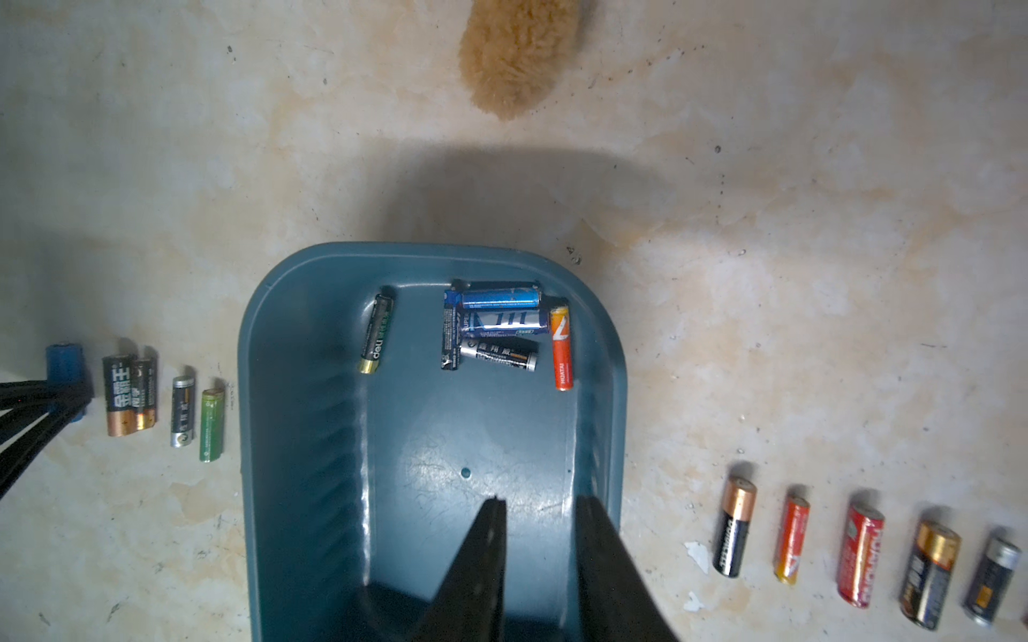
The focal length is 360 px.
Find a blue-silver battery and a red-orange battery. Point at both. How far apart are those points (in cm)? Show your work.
Blue-silver battery: at (505, 297), depth ≈ 19.2 cm
Red-orange battery: at (558, 315), depth ≈ 19.1 cm
Offset across the image ≈ 3.0 cm
Depth offset = 19.2 - 19.1 = 0.1 cm
Distance = sqrt(offset across the image^2 + depth offset^2) = sqrt(3.0^2 + 0.1^2) = 3.0 cm
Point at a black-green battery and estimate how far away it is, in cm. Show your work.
Position in the image: (212, 402)
Edge pixels: (210, 462), (213, 388)
Apparent size = sqrt((213 - 210)^2 + (462 - 388)^2) = 74 px
True size ≈ 4.4 cm
Depth = focal length * true size / apparent size = 360 * 4.4 / 74 = 21.4 cm
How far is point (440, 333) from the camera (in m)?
0.21
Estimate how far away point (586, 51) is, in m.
0.19
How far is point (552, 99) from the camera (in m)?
0.19
